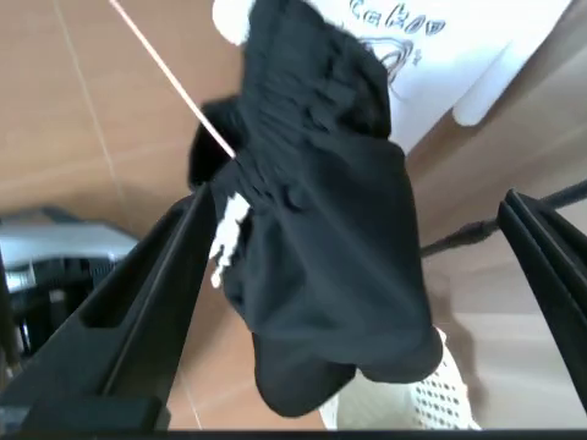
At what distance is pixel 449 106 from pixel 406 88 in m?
0.094

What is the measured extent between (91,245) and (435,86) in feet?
2.853

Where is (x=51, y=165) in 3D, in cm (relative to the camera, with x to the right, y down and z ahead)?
(-75.0, -17.0, 129.4)

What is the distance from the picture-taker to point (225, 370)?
1.231 meters

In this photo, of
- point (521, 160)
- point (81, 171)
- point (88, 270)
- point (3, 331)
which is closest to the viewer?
point (3, 331)

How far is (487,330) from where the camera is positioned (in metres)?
1.112

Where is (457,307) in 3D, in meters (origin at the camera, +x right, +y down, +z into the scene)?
(0.520, 0.277, 1.200)

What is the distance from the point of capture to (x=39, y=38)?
4.573ft

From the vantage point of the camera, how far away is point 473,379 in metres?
1.234

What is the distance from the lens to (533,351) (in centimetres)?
94.9

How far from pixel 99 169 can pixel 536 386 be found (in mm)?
1434

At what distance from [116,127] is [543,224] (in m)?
1.465

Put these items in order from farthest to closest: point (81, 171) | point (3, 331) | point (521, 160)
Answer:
point (81, 171), point (521, 160), point (3, 331)

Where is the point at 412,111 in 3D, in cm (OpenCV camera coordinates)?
(25.9, -23.4, 83.4)

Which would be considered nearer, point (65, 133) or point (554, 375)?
point (554, 375)

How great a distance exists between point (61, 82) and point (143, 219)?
0.542 meters

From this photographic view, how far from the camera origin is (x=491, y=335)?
1.112 meters

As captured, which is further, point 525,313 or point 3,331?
point 525,313

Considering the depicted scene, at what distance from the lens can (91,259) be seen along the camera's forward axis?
0.997m

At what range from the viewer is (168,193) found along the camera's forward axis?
1357 mm

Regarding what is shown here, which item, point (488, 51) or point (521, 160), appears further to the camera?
point (521, 160)

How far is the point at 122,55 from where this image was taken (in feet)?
4.781

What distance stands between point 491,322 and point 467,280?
0.493 feet
